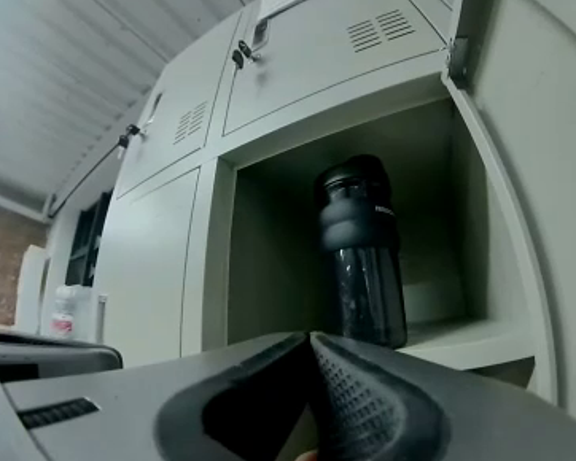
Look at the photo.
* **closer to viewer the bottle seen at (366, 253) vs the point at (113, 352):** the point at (113, 352)
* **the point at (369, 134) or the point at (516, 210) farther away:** the point at (369, 134)
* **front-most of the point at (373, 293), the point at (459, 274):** the point at (373, 293)
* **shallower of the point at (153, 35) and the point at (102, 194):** the point at (153, 35)
